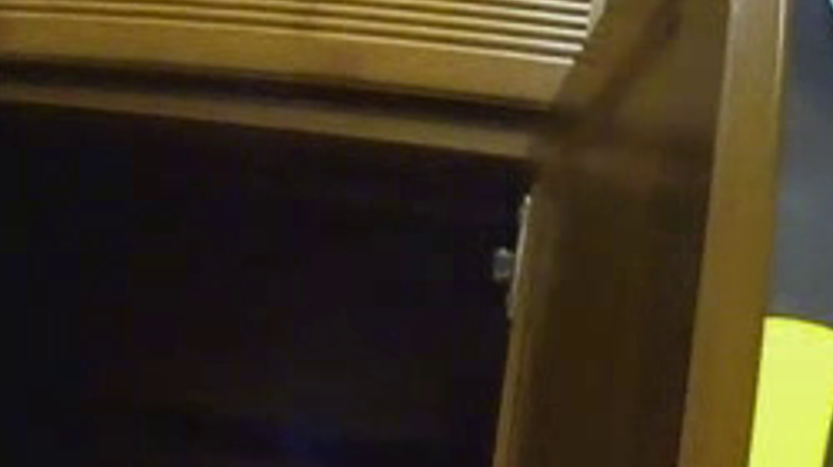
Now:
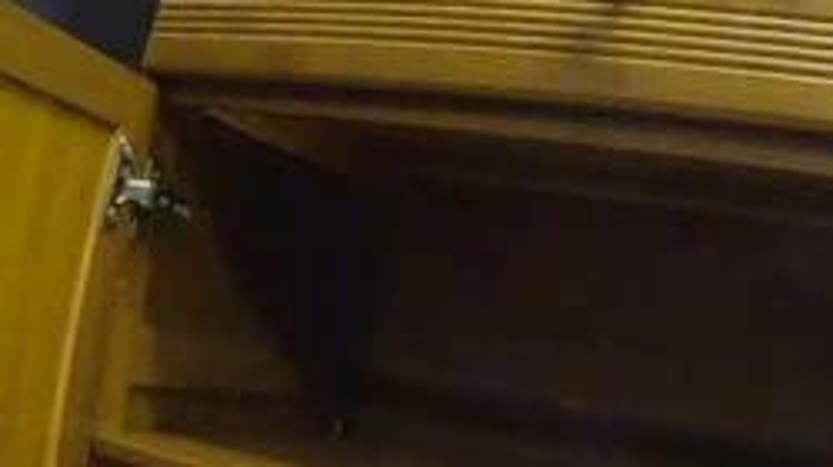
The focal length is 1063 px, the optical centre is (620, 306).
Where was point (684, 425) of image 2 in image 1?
[169, 403]
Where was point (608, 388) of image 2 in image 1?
[96, 367]
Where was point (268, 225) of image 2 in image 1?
out of view
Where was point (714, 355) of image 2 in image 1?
[198, 330]
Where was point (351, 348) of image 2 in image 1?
out of view
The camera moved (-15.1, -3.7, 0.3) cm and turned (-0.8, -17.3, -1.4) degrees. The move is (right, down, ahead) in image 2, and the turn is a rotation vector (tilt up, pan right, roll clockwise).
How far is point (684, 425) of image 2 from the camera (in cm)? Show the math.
Match in image 1: (169, 403)
Lens distortion: too large to triangulate
Depth ≈ 80.5 cm
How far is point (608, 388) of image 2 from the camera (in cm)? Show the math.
Match in image 1: (96, 367)
Lens distortion: too large to triangulate
Depth ≈ 81.9 cm
